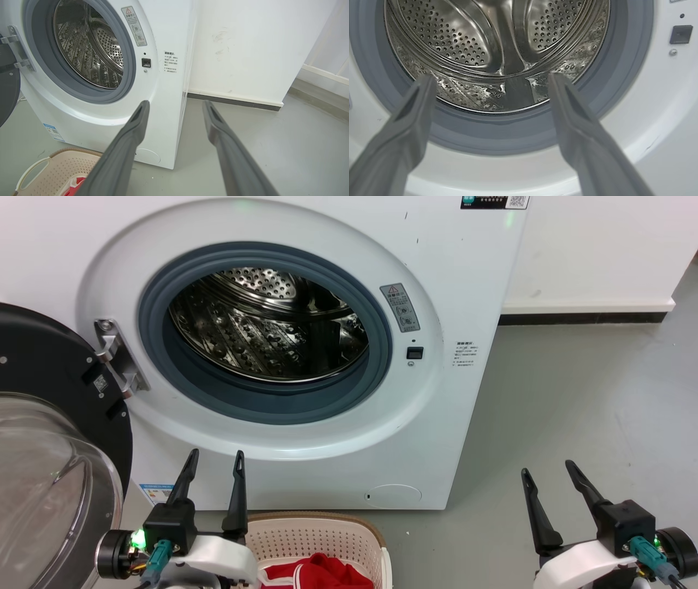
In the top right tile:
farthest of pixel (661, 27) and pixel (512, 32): Pixel (512, 32).
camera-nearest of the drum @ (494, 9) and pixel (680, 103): Pixel (680, 103).
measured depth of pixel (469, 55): 752 mm.
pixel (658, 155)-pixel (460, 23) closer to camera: Pixel (658, 155).
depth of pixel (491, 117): 462 mm.
